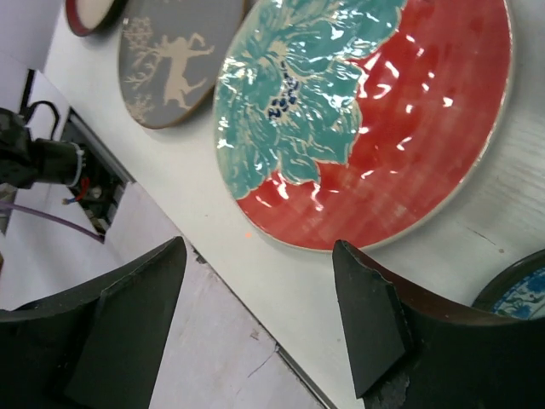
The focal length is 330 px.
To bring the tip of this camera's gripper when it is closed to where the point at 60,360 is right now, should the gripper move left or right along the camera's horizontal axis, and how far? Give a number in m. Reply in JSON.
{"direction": "left", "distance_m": 0.034}

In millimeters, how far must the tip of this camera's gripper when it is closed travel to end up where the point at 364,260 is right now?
51

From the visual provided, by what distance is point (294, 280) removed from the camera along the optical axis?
0.267 m

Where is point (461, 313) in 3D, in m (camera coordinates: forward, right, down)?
(0.070, 0.040, 0.022)

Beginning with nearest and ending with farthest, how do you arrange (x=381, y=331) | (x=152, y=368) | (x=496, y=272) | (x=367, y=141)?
(x=381, y=331) → (x=152, y=368) → (x=496, y=272) → (x=367, y=141)

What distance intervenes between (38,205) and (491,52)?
0.727 meters

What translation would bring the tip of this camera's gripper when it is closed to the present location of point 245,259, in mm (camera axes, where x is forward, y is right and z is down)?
(151, -18, 28)

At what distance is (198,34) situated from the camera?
351 millimetres

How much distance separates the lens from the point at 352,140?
232 millimetres

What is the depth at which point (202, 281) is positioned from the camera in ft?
1.094

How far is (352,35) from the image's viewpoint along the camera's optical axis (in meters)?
0.235

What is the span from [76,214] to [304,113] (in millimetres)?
443

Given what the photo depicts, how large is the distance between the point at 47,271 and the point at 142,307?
60.8 cm

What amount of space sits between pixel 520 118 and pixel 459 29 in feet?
0.197

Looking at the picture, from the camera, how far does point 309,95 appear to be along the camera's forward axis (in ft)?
0.839

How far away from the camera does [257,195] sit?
0.882 feet

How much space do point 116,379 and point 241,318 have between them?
220 mm

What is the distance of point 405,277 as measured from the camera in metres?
0.214

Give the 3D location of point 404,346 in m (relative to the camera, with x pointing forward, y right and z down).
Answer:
(0.072, 0.028, 0.030)

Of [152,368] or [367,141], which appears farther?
[367,141]

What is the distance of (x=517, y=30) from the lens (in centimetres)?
18.5

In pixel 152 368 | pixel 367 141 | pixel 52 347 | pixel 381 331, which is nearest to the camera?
pixel 52 347

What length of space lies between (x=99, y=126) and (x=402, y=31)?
44.8 centimetres

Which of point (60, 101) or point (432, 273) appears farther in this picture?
point (60, 101)

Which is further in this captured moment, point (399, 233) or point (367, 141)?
point (367, 141)

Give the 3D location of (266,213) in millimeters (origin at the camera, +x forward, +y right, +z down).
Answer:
(259, -5, 3)

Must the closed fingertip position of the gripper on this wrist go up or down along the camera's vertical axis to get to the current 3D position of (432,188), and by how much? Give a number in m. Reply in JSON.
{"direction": "up", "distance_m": 0.028}
